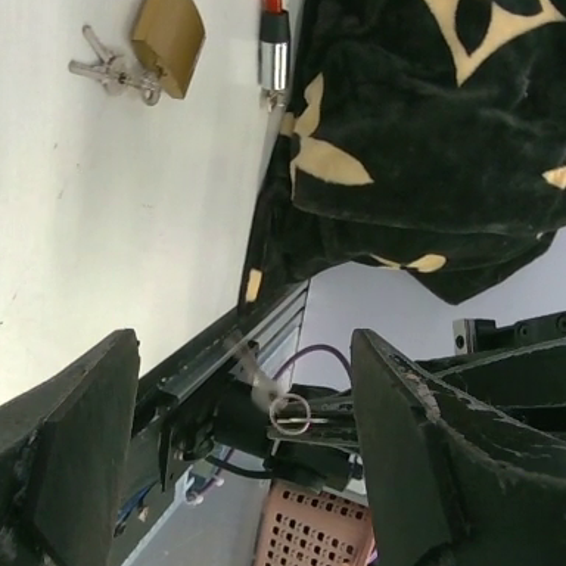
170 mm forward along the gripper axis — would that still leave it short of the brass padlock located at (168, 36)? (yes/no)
Yes.

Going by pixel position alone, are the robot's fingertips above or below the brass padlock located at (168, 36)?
The robot's fingertips appear below the brass padlock located at (168, 36) in the 2D image.

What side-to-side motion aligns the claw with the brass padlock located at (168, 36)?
It comes to 4.0 cm left.

